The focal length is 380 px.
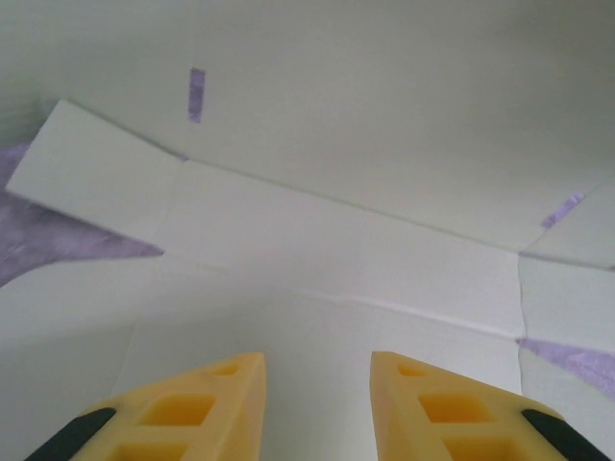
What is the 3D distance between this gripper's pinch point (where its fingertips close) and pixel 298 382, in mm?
40

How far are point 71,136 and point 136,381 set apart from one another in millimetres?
90

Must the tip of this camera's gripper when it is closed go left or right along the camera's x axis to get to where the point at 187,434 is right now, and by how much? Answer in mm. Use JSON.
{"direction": "left", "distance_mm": 20}

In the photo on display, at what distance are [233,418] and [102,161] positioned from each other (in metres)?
0.113

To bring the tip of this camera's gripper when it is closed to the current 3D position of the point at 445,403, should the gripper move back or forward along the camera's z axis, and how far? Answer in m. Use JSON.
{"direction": "back", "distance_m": 0.022}

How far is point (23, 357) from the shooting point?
10.3 cm

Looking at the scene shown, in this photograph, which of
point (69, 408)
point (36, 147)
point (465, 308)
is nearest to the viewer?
point (69, 408)

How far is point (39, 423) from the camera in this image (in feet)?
0.322

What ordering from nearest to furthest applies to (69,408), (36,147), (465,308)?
(69,408) < (36,147) < (465,308)

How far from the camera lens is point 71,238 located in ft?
0.397

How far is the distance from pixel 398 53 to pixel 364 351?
4.09 inches

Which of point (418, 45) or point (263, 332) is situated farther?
point (263, 332)

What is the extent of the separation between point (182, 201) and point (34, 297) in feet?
0.181

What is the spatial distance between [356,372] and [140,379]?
0.238 feet

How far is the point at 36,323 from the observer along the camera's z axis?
107mm

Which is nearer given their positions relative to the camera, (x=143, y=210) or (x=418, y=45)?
(x=418, y=45)

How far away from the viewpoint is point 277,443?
118 mm

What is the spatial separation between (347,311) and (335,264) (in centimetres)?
2.0

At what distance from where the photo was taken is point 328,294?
14.8 centimetres

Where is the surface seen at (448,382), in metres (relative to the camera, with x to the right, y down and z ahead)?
(0.026, 0.029, 0.072)

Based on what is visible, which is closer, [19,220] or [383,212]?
[19,220]

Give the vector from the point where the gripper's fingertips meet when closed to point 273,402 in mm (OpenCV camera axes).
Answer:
(-14, 21, 30)

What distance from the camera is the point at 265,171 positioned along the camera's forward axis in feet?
0.519

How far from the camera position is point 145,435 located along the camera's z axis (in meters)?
0.058

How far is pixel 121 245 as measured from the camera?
0.126 metres

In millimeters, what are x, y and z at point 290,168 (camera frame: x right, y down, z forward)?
(-9, -26, 156)

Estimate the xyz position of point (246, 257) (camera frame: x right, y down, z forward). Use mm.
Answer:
(-25, 10, 141)
